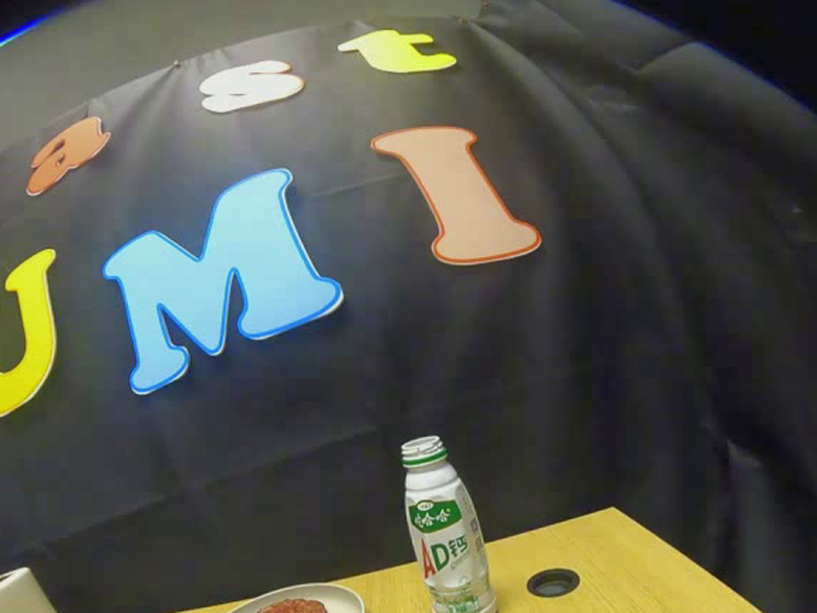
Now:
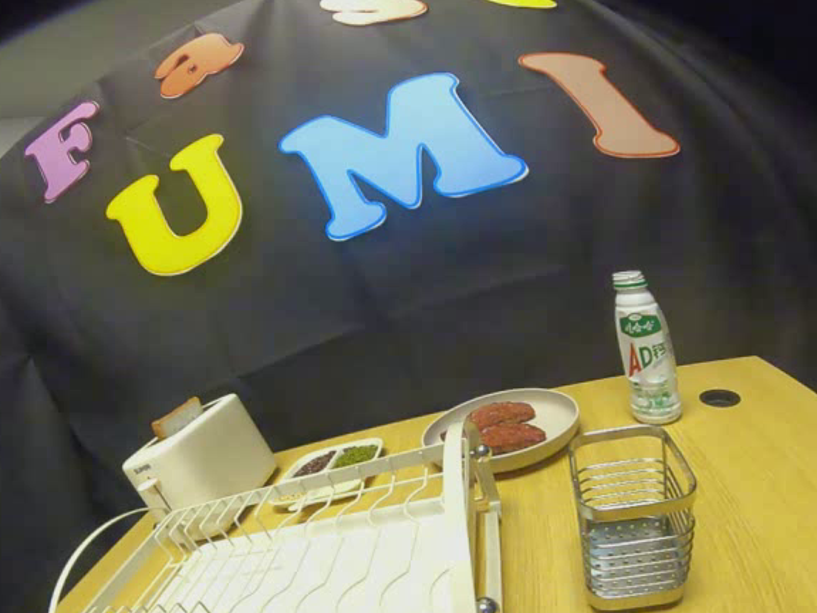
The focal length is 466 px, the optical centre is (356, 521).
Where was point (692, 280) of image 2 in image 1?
[537, 419]
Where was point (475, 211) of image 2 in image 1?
[283, 352]
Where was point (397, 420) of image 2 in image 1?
[193, 607]
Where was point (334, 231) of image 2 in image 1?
[137, 381]
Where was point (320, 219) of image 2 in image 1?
[126, 365]
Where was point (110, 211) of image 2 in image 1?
out of view
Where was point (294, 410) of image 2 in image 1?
[96, 584]
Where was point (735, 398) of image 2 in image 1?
[572, 581]
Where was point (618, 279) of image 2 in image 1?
[408, 453]
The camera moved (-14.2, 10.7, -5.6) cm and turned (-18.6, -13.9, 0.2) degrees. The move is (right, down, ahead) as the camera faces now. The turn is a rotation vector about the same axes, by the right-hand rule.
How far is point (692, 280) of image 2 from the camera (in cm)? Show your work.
Match in image 1: (537, 419)
Lens distortion: too large to triangulate
Depth by eye ≈ 44.3 cm
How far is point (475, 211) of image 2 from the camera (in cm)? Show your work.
Match in image 1: (283, 352)
Lens distortion: too large to triangulate
Depth by eye ≈ 50.0 cm
